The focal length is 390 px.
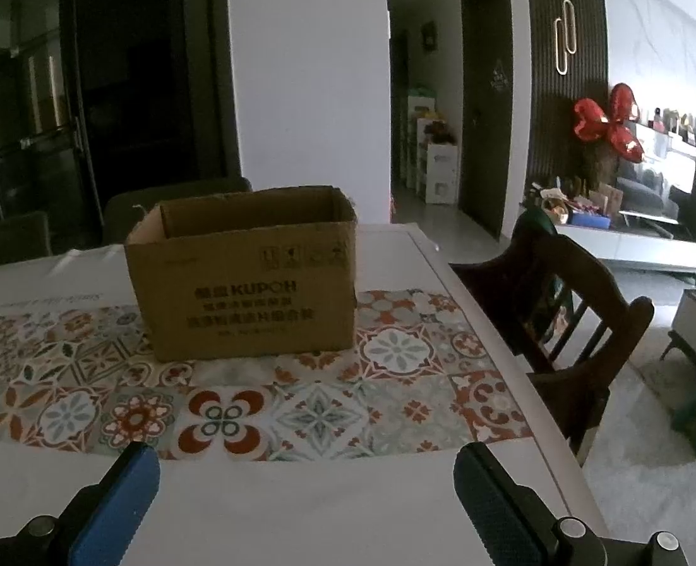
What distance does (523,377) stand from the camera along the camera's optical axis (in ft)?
1.27

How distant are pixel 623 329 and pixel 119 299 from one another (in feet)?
2.45

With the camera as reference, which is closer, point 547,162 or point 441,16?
point 547,162

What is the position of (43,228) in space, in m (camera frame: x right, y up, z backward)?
(-0.765, 0.168, -0.766)

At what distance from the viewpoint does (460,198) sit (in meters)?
3.60

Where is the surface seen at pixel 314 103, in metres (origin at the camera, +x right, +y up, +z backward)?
(-0.112, 0.695, -1.390)

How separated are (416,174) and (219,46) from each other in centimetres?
286.5

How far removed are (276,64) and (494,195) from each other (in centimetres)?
215.4

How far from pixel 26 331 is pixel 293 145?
119.8 cm

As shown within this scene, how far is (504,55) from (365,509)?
314.5cm

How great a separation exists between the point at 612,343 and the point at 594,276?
0.12m

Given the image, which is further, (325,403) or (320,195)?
(320,195)

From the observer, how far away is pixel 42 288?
60.0 cm

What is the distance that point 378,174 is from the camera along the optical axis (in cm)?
155.2

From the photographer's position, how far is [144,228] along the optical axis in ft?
1.28

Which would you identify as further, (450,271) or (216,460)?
(450,271)

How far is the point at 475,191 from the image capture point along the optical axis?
10.721 feet

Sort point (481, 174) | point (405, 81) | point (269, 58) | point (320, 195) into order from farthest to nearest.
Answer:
point (405, 81), point (481, 174), point (269, 58), point (320, 195)

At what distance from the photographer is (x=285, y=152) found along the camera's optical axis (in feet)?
4.79

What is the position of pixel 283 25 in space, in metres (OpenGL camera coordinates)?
(-0.209, 0.984, -1.230)

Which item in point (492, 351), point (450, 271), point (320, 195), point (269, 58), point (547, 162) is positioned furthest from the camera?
point (547, 162)

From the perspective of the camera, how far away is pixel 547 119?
218.4 cm

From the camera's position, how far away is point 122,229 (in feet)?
2.59
